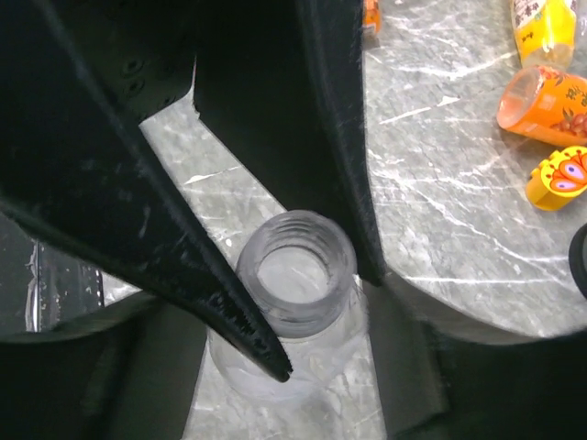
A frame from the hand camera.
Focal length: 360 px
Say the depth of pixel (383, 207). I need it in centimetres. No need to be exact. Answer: 37
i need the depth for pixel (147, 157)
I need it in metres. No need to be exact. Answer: 0.05
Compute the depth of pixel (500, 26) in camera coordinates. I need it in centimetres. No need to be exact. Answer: 45
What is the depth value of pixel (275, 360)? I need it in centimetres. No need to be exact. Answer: 9
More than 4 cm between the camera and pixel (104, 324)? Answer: Yep.
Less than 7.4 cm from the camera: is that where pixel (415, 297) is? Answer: Nope.
